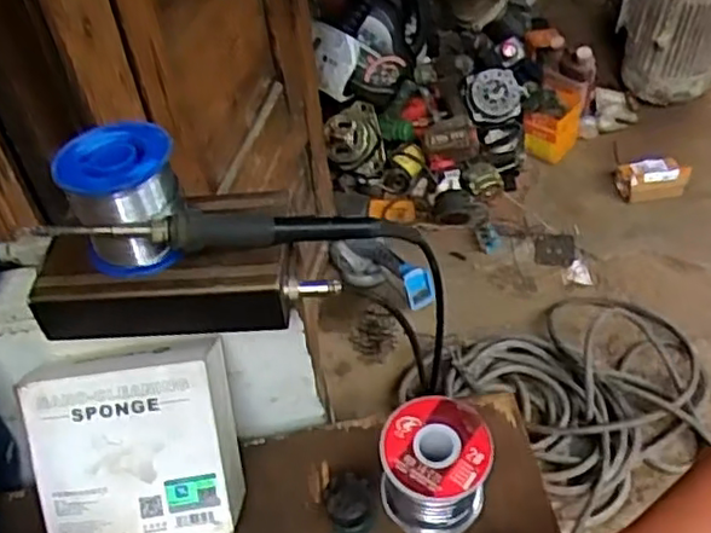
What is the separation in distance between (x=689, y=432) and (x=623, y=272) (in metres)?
0.28

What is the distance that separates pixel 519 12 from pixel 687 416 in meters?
0.68

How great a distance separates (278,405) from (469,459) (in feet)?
0.48

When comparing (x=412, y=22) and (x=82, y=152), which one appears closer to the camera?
(x=82, y=152)

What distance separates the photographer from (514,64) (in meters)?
1.18

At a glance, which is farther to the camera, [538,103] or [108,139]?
[538,103]

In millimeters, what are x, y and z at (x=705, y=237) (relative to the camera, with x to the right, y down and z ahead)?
(587, -49, 1280)

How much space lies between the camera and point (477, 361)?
117.8cm

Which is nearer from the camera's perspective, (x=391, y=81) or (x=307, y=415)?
(x=307, y=415)

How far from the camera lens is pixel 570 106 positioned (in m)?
1.22

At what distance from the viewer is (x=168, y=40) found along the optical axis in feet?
2.26

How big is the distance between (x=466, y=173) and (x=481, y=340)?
280mm

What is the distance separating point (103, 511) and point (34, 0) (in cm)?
37.9

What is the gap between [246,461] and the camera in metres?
0.48

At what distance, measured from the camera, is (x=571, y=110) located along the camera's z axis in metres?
1.23

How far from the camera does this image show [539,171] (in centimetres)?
130.3

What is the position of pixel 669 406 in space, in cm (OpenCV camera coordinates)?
(47.2, 21.1, 114.6)

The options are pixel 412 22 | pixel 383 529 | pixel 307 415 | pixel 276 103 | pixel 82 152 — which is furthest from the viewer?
pixel 412 22

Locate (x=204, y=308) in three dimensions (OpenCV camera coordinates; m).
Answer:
(-0.081, 0.023, 0.410)

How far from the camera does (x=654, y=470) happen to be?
1.12 meters

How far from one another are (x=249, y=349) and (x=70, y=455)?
0.12 meters

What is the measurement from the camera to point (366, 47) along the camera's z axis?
1.11m

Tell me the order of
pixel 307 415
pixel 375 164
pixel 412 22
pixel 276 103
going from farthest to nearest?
pixel 375 164
pixel 412 22
pixel 276 103
pixel 307 415
